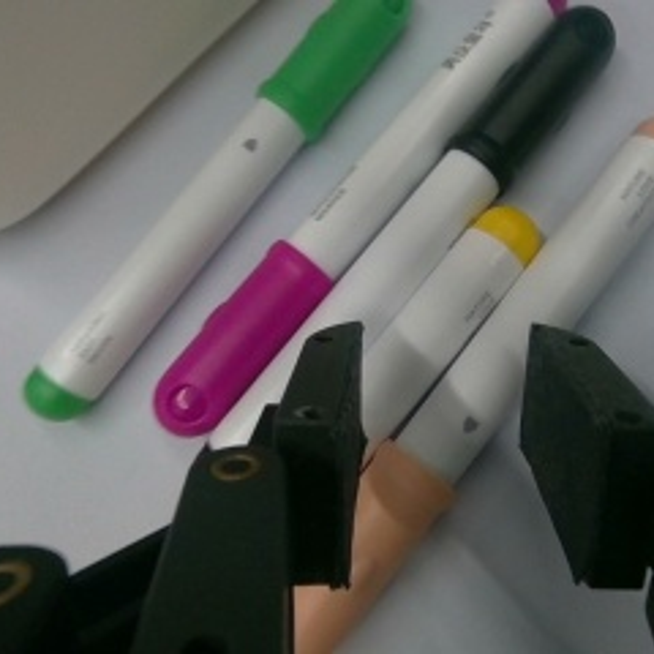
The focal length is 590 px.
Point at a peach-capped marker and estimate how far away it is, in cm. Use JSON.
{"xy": [412, 472], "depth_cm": 11.2}
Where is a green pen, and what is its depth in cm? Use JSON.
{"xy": [352, 34], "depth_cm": 14.2}
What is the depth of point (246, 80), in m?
0.160
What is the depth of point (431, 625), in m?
0.117
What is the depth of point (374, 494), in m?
0.112
